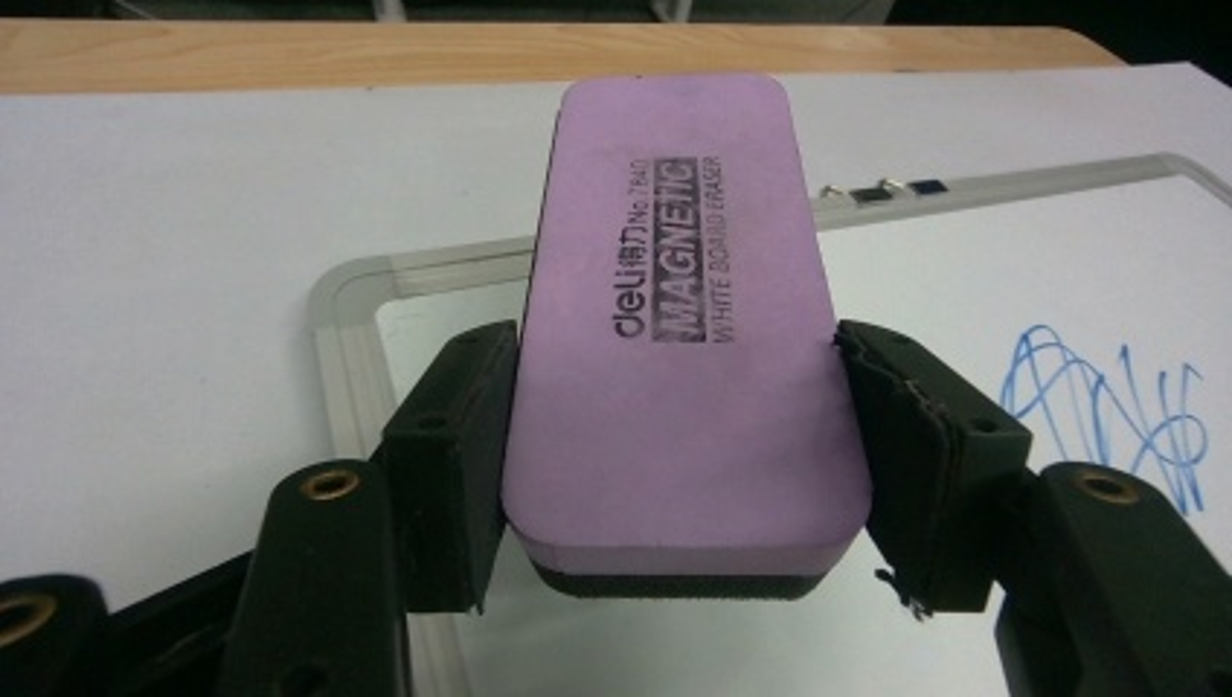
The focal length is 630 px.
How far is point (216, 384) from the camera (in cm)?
16.9
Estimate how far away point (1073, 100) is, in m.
0.398
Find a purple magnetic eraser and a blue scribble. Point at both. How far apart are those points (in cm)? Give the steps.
Purple magnetic eraser: at (687, 471), depth ≈ 7.9 cm
Blue scribble: at (1093, 413), depth ≈ 21.2 cm
Gap in the image plane ≈ 15.4 cm
Depth gap = 21.2 - 7.9 = 13.3 cm
Straight-line distance = √(gap in the image plane² + depth gap²) = √(15.4² + 13.3²) = 20.3 cm
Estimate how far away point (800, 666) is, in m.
0.143
